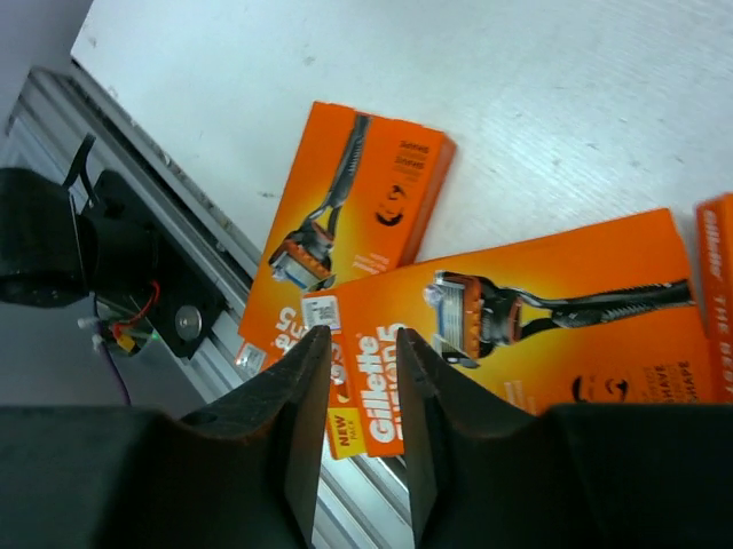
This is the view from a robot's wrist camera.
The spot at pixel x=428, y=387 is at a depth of 3.6 inches.
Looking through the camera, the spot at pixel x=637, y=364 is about 8.4 inches away.
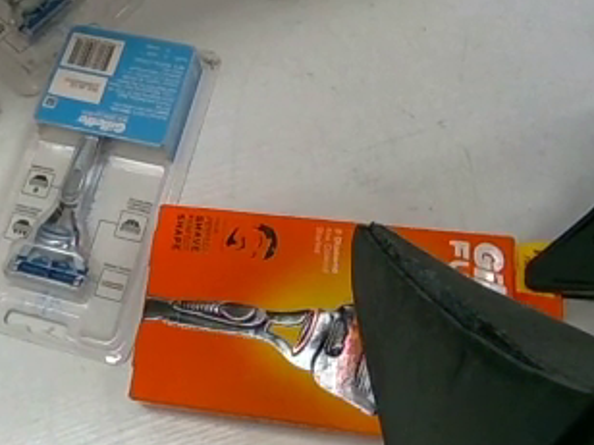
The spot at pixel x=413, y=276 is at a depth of 4.7 inches.
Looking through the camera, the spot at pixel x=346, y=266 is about 15.0 inches away.
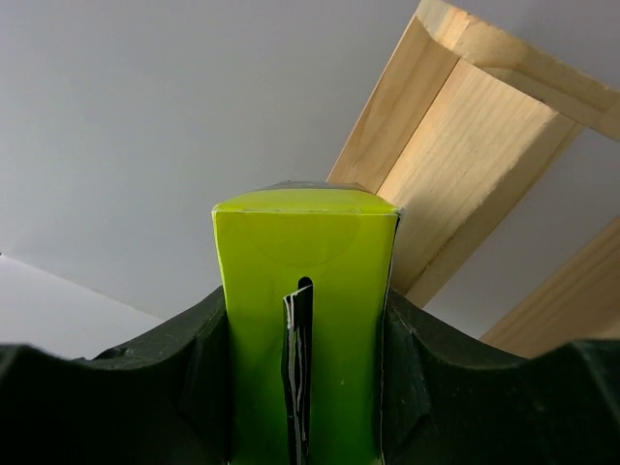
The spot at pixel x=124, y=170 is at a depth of 21.8 inches.
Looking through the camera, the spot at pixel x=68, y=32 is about 17.8 inches away.
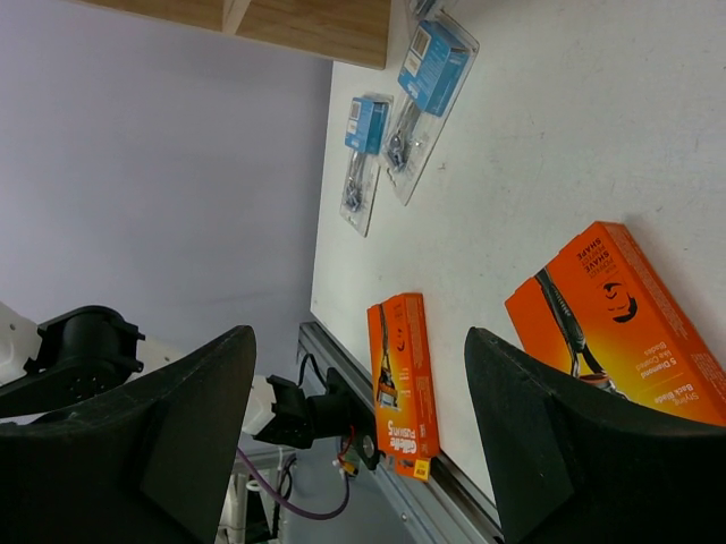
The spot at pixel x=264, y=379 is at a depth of 24.6 inches.
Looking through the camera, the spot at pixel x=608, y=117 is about 11.7 inches away.
